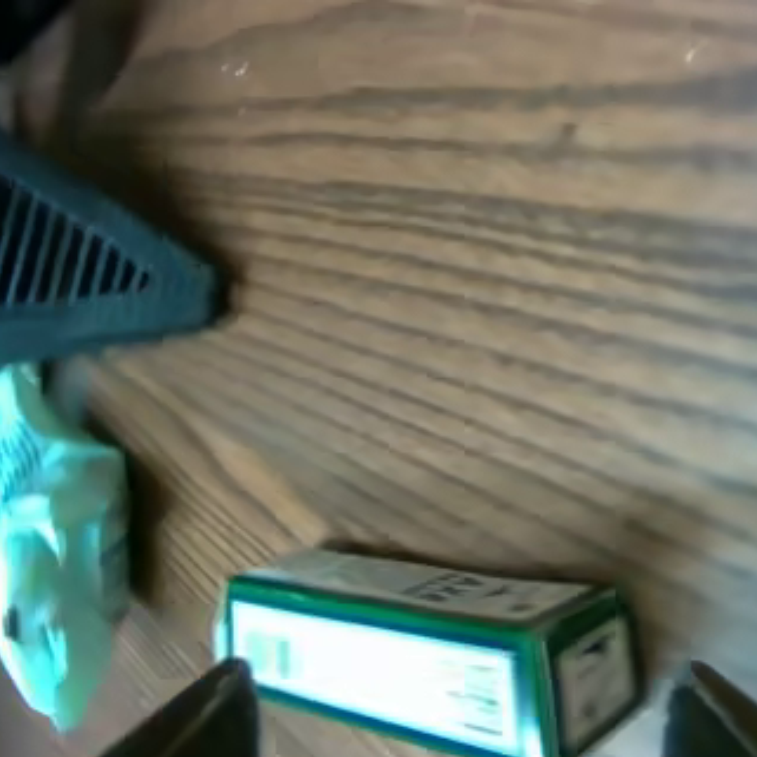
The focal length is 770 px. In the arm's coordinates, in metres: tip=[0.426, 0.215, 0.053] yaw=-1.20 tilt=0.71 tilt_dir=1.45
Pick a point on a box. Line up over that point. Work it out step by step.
Box: pixel (477, 663)
Where the gripper would land: (652, 581)
Error right in the image ≈ -0.017 m
Error up in the image ≈ -0.010 m
Image right, in the arm's axes = (cos(yaw), sin(yaw)) = (cos(-1.20), sin(-1.20)) = (0.362, -0.932)
Image up, in the arm's axes = (-sin(yaw), cos(yaw)) = (0.932, 0.362)
Move = error right × image right + error up × image up = -0.017 × (0.362, -0.932) + (-0.010) × (0.932, 0.362) = (-0.015, 0.012) m
Target = tip + move = (0.426, 0.215) + (-0.015, 0.012) = (0.411, 0.227) m
Distance to move = √((-0.015)² + 0.012²) = 0.019 m
Lined up to begin with (within 0.02 m)? 0.019 < 0.02, so yes
